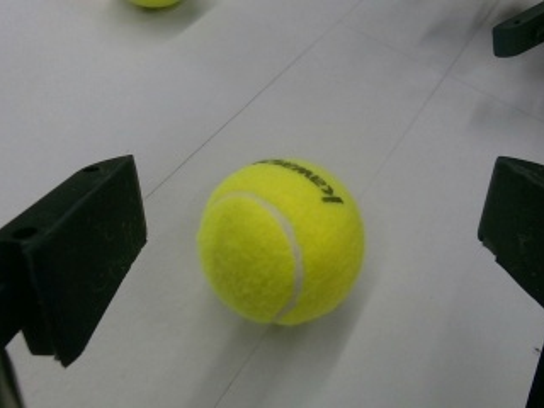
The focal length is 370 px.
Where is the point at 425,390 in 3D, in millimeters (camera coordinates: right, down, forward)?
(67, 81, 156)

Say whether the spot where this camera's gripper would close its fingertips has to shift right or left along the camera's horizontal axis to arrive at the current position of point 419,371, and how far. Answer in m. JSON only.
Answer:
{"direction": "right", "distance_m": 0.055}

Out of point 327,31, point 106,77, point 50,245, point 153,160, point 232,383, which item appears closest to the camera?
point 50,245

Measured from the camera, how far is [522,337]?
169 millimetres

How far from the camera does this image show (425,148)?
225 mm

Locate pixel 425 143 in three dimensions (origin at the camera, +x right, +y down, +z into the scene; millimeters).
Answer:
(97, -38, 227)

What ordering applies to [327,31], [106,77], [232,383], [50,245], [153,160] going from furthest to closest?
1. [327,31]
2. [106,77]
3. [153,160]
4. [232,383]
5. [50,245]

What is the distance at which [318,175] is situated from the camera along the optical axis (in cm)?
13.7

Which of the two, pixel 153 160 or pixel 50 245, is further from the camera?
pixel 153 160

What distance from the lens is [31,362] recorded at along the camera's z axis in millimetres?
157

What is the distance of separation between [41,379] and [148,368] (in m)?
0.042

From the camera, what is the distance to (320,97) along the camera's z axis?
243 mm

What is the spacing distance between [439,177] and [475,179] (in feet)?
0.073

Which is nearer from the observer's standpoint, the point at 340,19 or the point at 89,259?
the point at 89,259

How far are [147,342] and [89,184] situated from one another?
106 mm

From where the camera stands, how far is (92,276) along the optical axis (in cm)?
7.4

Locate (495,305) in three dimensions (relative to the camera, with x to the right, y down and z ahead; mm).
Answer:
(110, 50, 176)

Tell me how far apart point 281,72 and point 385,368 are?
0.193 metres

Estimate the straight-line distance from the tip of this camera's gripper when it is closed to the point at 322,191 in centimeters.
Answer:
2.6

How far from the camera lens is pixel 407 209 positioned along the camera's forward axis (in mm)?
202

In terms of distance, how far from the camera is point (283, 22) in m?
0.281

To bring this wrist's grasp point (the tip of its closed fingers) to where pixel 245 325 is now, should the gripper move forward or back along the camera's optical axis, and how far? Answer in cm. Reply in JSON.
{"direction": "forward", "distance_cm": 5.9}

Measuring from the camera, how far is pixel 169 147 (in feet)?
0.710

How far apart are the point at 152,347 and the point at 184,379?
20 millimetres

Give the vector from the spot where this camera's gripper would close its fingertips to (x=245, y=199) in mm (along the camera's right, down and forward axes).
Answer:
(-19, 3, 22)

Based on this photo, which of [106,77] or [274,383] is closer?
[274,383]
